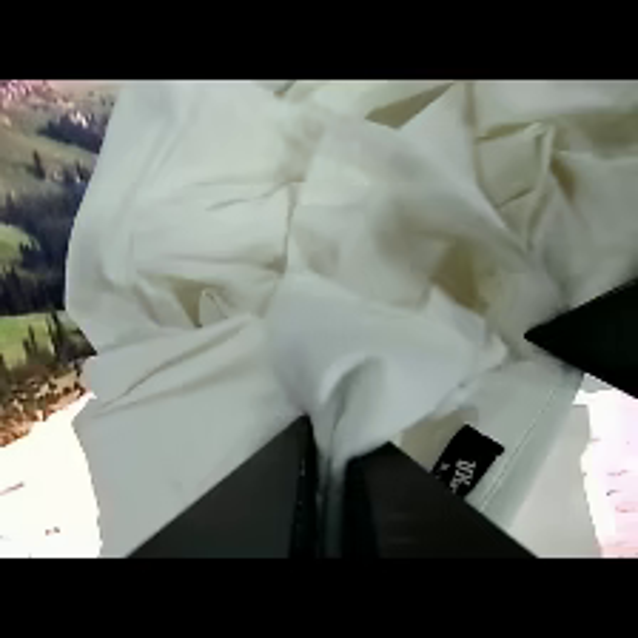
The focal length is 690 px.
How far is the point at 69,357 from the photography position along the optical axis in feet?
1.131

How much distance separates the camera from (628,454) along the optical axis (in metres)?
0.381

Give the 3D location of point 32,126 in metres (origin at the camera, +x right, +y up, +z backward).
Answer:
(-0.133, 0.102, -0.345)

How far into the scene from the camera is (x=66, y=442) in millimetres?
343

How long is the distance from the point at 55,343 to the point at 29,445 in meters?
0.052

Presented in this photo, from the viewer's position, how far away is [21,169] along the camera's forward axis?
1.128 ft

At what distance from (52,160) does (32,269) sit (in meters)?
0.056

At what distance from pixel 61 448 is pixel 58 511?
0.031m

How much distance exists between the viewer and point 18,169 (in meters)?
0.344

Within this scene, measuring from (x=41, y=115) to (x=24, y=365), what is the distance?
0.417 ft

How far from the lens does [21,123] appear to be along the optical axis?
34.5 cm

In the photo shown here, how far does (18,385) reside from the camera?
0.342m

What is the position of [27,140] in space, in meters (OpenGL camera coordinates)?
(-0.136, 0.095, -0.345)

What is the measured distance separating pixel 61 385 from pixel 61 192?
0.098 m

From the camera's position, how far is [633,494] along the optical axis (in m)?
0.379

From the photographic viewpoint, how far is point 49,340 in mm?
344

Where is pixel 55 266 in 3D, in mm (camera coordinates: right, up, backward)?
(-122, 32, -345)
